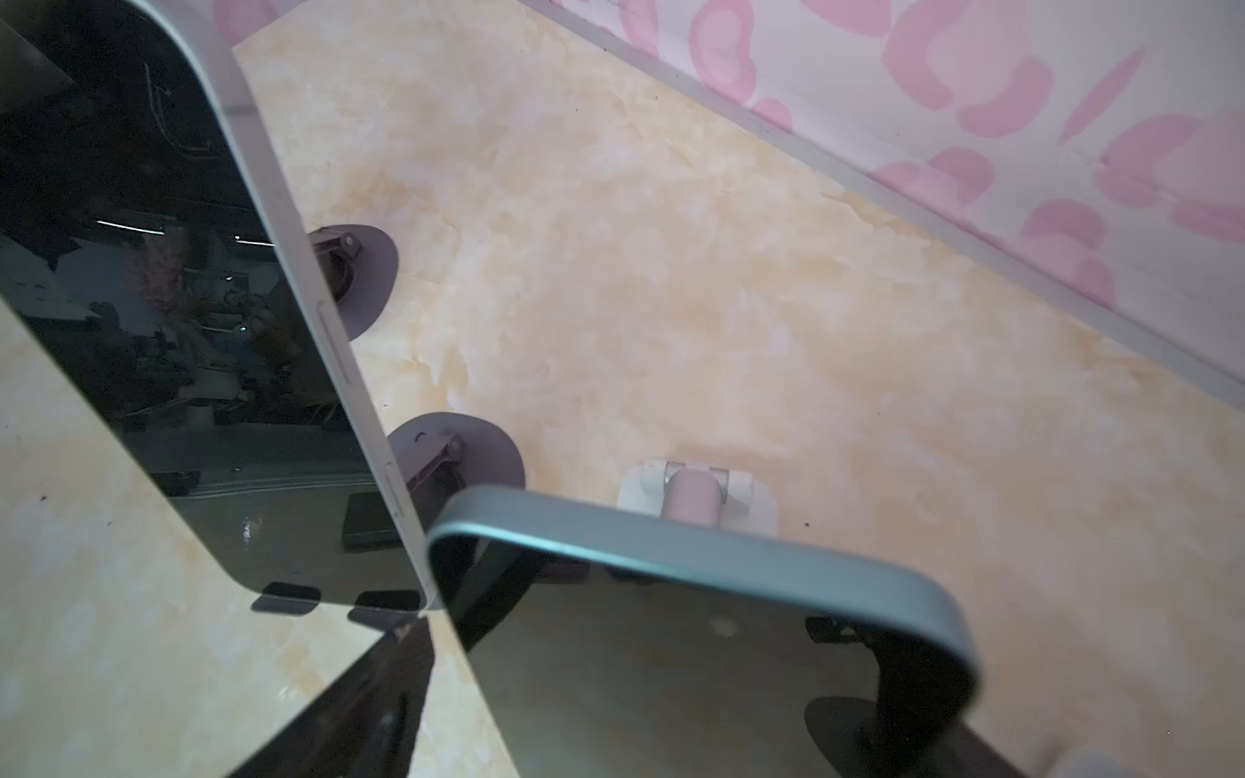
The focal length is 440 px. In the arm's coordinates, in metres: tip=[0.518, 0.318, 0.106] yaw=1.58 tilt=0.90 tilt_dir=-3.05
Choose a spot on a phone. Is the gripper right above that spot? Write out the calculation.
Phone: pixel (162, 268)
Where the gripper would land: (642, 624)
Gap right in the image ≈ -0.082 m
Gap up in the image ≈ 0.060 m
Image right, in the arm's axes = (cos(yaw), sin(yaw)) = (cos(1.58), sin(1.58)) = (-0.009, 1.000)
Image up, in the arm's axes = (-sin(yaw), cos(yaw)) = (-1.000, -0.009)
Move = gap right · image right + gap up · image up = -0.082 · (-0.009, 1.000) + 0.060 · (-1.000, -0.009) = (-0.059, -0.083) m
Target = tip + move = (0.518, 0.318) + (-0.059, -0.083) = (0.459, 0.235) m
Distance to move = √((-0.059)² + (-0.083)²) = 0.102 m
Lined up (within 0.02 m)? 0.102 ≥ 0.02, so no
